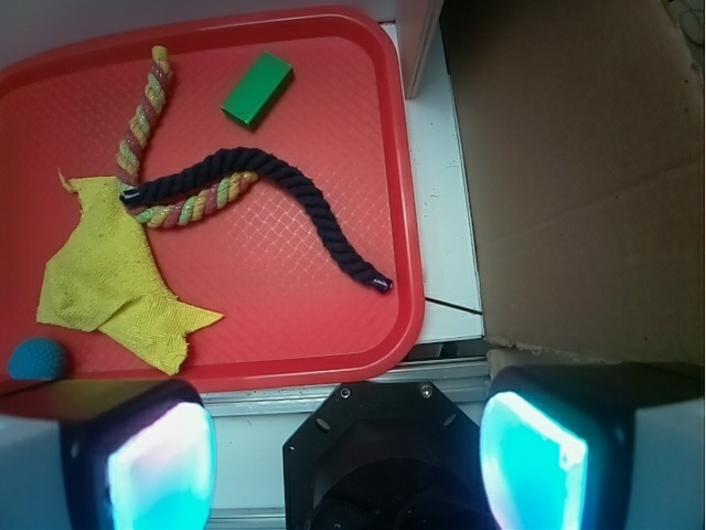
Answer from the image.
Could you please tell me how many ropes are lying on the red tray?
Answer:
There are two ropes on the red tray.
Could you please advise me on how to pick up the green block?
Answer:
Please grip it gently across its narrower sides and lift it straight up.
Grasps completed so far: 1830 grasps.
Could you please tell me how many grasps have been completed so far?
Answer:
1830 grasps
Along the viewing direction, how far away is pixel (x=354, y=221)? Answer in cm. Just the number.
Answer:
29.2
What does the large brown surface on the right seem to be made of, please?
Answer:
Cardboard
